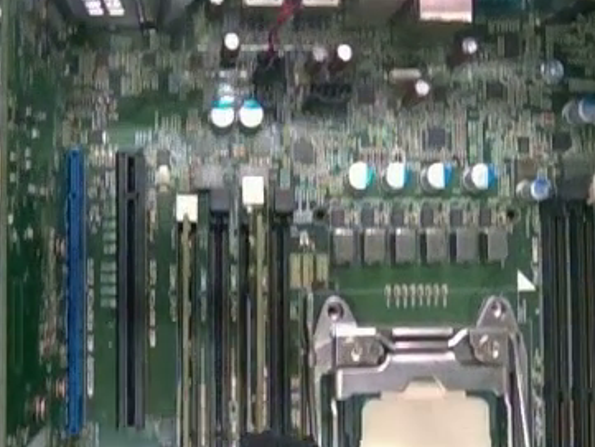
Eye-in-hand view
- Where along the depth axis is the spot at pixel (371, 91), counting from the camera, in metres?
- 0.227 metres
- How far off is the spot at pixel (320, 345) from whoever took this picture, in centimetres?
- 22.0 centimetres
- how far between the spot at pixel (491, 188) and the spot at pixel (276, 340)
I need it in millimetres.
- 91 millimetres
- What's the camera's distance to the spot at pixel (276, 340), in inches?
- 8.6 inches
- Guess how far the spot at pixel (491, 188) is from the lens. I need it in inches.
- 9.1 inches
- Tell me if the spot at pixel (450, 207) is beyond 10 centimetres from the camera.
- Yes
